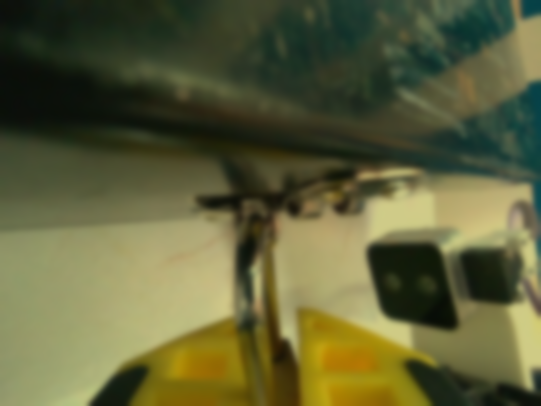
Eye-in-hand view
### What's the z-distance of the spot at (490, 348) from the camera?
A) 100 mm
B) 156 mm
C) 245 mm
B

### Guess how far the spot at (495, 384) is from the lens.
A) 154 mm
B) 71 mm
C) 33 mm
A

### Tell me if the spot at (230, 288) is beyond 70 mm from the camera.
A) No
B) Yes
B

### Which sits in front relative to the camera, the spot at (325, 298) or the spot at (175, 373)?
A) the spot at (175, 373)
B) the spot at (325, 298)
A

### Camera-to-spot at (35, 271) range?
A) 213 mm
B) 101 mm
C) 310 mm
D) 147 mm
B

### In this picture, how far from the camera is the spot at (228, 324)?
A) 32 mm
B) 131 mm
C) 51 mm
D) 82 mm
D

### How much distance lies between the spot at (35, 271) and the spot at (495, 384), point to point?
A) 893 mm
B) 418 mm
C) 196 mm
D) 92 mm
C

